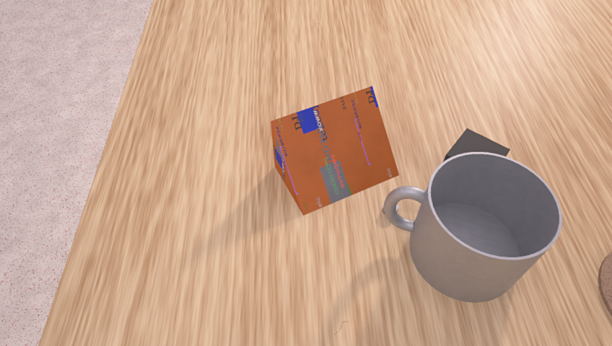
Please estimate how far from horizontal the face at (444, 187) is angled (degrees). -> 89
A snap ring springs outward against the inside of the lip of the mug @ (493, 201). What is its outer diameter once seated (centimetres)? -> 8.8
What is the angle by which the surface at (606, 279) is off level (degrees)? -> 0
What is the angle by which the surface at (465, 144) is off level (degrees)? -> 0
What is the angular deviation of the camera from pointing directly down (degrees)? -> 38
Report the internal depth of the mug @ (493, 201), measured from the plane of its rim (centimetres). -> 6.7
